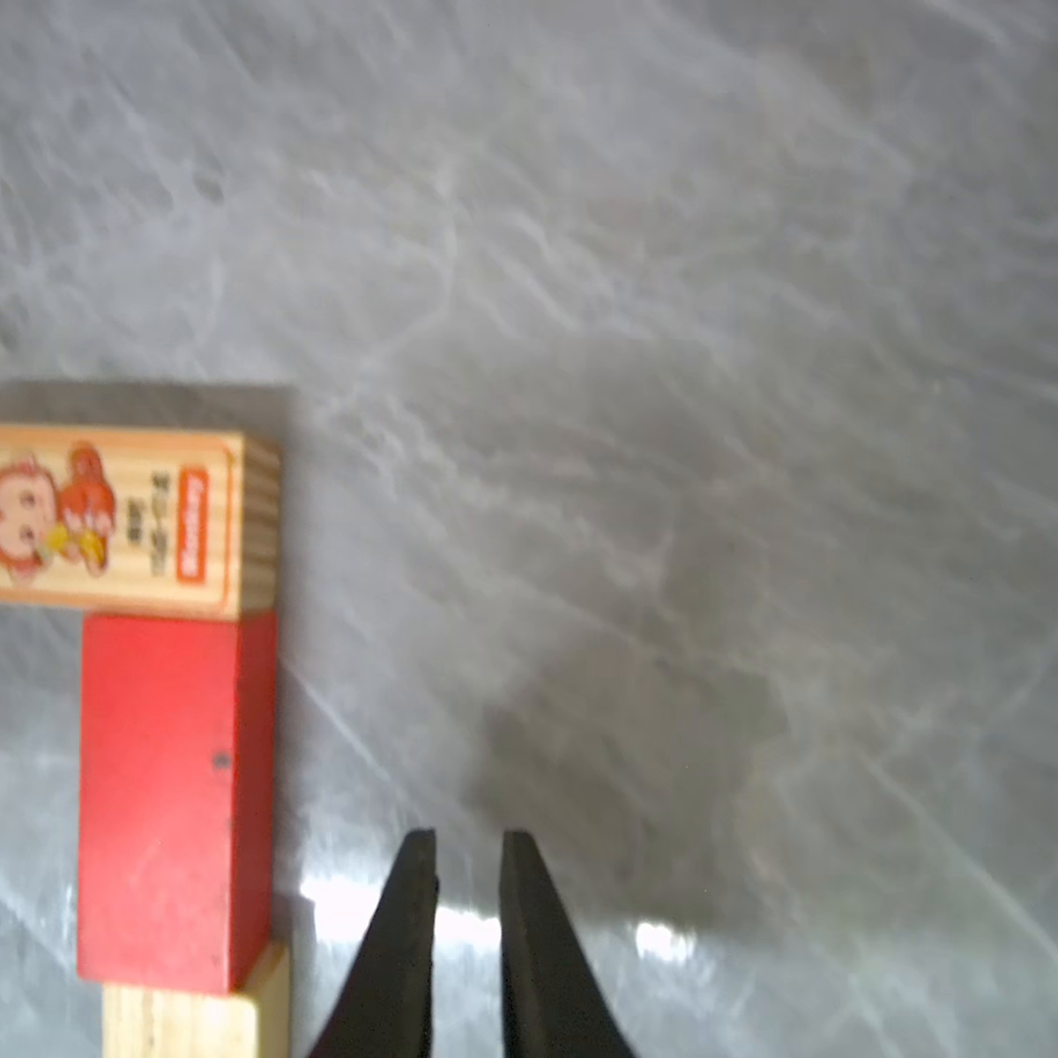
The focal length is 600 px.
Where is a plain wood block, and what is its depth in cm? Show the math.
Pixel: (159, 1023)
Edges: (103, 1000), (289, 1000)
Size in pixels = 289 − 103 = 186 px
True size ≈ 3.2 cm
Distance = focal length × true size / size in pixels = 600 × 3.2 / 186 = 10.3 cm
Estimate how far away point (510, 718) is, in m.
0.110
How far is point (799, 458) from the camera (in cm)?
10.4
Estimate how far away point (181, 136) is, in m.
0.116
